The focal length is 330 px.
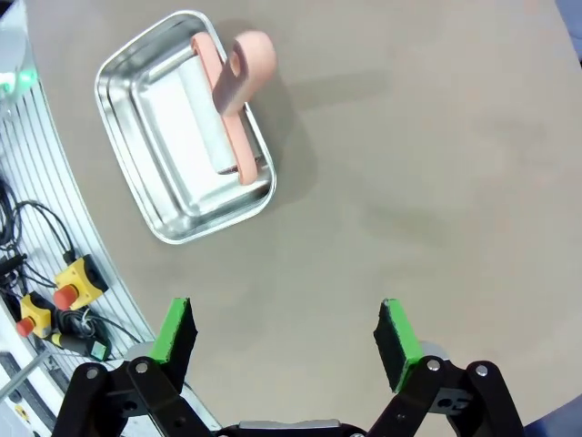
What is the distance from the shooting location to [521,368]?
339mm

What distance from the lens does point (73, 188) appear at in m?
0.506

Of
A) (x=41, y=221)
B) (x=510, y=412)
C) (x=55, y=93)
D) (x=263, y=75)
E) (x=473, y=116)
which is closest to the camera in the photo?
(x=510, y=412)

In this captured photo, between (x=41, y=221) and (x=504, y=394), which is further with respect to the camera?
(x=41, y=221)

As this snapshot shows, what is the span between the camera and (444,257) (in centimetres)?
31.0

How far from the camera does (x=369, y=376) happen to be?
1.193 feet

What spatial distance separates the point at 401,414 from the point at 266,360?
0.327 meters

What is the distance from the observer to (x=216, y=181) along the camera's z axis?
1.038ft

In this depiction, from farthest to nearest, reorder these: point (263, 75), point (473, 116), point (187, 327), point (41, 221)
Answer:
point (41, 221), point (473, 116), point (263, 75), point (187, 327)

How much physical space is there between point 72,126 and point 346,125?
0.315 meters

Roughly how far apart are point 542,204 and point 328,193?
234mm

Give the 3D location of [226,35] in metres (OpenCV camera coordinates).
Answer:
(-0.063, -0.180, 0.274)

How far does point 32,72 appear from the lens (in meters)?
0.448

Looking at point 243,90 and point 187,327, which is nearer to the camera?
point 187,327

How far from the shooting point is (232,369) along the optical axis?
384mm

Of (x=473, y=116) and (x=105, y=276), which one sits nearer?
(x=473, y=116)

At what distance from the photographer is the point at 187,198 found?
0.323 metres

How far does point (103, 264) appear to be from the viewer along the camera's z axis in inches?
21.37

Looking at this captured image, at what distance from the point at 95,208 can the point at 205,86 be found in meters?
0.211

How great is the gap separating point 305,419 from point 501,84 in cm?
46.6

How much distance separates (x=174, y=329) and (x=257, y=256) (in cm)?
22.3

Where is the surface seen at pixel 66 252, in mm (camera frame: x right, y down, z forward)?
(-422, 53, 514)

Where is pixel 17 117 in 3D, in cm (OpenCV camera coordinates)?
(-56.5, -21.8, 48.0)
